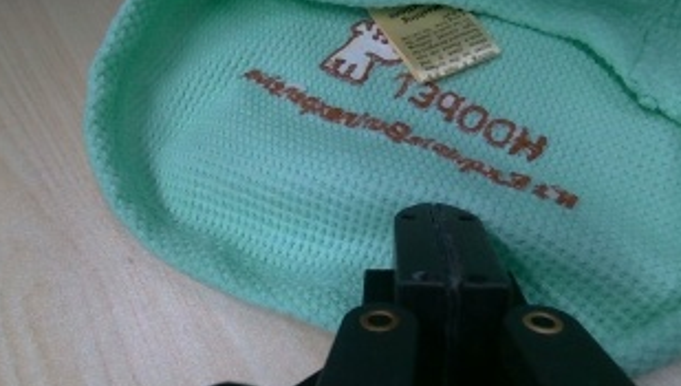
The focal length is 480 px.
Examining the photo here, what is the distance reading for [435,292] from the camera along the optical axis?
0.070 m

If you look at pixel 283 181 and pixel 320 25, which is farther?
pixel 320 25

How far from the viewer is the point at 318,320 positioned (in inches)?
3.72

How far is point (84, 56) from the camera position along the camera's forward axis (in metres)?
0.167

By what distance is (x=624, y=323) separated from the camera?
81 mm

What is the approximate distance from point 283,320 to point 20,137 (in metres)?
0.109

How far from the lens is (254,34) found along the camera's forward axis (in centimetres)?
14.1

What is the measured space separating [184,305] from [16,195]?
66 mm

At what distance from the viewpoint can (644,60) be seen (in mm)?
105

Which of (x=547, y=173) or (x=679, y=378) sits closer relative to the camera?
(x=679, y=378)

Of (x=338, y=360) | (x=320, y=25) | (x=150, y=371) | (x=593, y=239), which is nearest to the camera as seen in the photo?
(x=338, y=360)

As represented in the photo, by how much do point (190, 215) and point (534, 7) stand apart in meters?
0.101

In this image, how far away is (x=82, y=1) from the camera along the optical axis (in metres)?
0.180

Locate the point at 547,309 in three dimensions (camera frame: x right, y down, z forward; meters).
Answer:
(0.031, 0.017, 0.068)

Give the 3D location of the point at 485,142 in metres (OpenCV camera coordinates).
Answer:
(0.033, -0.011, 0.105)

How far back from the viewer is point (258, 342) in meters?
0.112

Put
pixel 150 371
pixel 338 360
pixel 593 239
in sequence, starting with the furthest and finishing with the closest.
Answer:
pixel 150 371, pixel 593 239, pixel 338 360

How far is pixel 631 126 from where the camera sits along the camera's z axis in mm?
99

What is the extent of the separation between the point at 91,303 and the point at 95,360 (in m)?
0.015

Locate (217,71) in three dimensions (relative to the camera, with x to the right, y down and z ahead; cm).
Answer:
(-3.3, -3.3, 13.5)

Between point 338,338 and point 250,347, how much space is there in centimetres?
5.4

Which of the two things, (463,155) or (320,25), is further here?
(320,25)

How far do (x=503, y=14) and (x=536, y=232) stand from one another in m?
0.067
